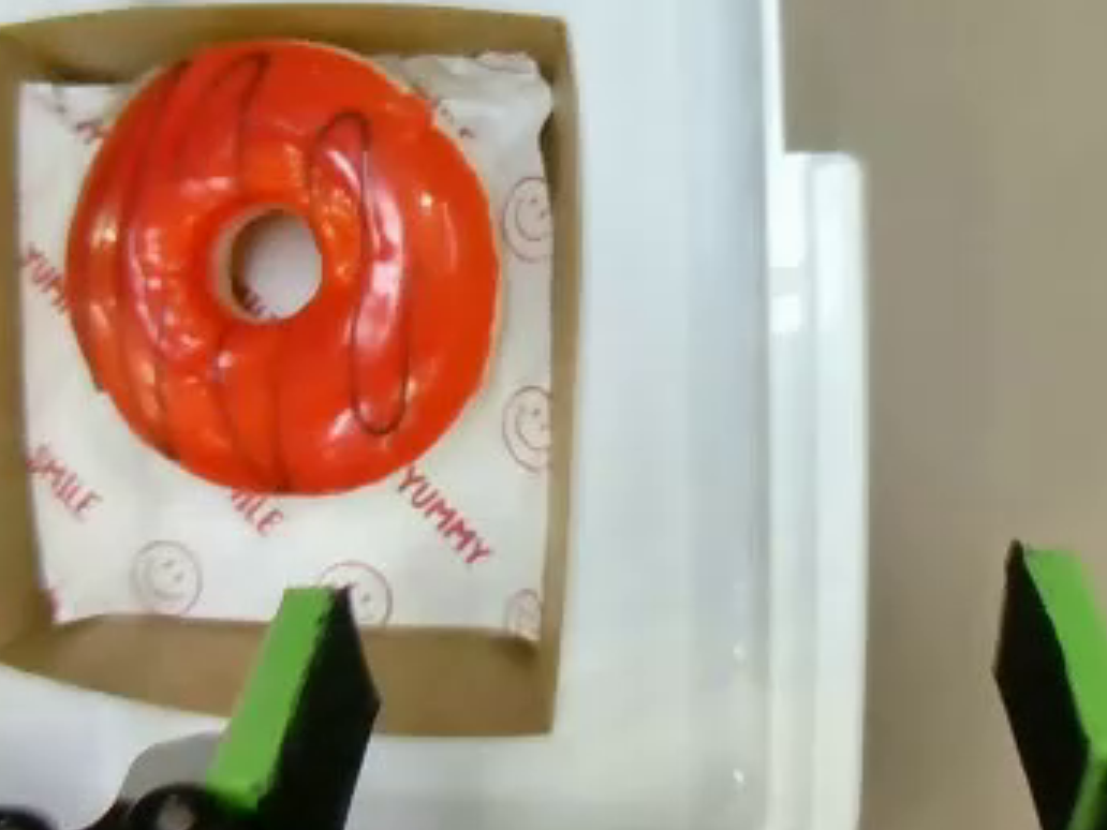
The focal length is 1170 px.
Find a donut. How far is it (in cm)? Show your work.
Pixel: (316, 403)
Edge pixels: (265, 490), (300, 44)
Size in pixels = √((300 - 265)² + (490 - 44)²) = 447 px
Real size ≈ 8.8 cm
Distance = focal length × real size / size in pixels = 1170 × 8.8 / 447 = 23.0 cm
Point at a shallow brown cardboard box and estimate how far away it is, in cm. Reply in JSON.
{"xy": [452, 680], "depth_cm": 23.5}
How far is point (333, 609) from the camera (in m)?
0.13
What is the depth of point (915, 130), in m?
0.25
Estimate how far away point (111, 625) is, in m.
0.24
